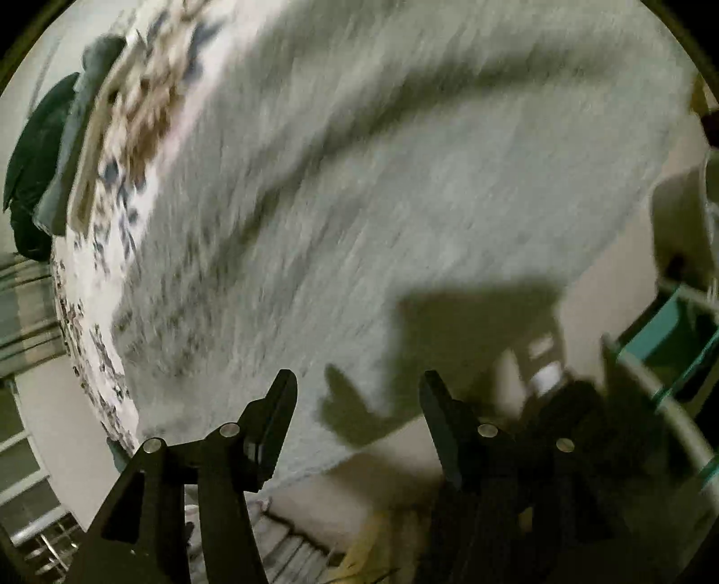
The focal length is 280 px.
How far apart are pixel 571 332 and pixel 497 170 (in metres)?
0.10

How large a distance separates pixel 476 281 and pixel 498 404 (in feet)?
0.26

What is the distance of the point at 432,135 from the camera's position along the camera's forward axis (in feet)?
0.38

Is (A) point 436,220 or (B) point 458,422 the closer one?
(B) point 458,422

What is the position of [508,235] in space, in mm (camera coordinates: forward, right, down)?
(120, 76, -34)

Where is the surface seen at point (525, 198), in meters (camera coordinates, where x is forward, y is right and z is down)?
(0.112, 0.084, -0.053)

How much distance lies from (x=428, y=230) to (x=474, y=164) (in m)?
0.04

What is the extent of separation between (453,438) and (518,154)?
12.9cm

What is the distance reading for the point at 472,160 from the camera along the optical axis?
114 millimetres

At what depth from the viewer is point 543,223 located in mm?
113

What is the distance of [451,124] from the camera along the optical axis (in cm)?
11.2

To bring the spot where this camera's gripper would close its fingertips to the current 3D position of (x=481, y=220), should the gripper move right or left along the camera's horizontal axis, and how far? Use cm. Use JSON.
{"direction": "right", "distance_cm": 6.0}

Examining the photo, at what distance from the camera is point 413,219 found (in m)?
0.13

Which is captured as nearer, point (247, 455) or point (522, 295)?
point (247, 455)

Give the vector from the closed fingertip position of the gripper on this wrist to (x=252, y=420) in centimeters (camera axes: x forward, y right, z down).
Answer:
(-4.7, -3.6, 0.2)

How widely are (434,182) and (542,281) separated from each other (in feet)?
0.25

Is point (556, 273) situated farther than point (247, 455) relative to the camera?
Yes

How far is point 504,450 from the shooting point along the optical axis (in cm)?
6.4

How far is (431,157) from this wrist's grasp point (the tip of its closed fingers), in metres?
0.12

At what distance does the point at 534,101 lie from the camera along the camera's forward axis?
0.297 ft

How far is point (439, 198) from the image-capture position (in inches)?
4.94

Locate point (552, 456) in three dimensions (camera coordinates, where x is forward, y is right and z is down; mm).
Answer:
(57, 58, 45)

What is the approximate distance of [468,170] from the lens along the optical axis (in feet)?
0.38

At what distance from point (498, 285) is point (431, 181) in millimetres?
63
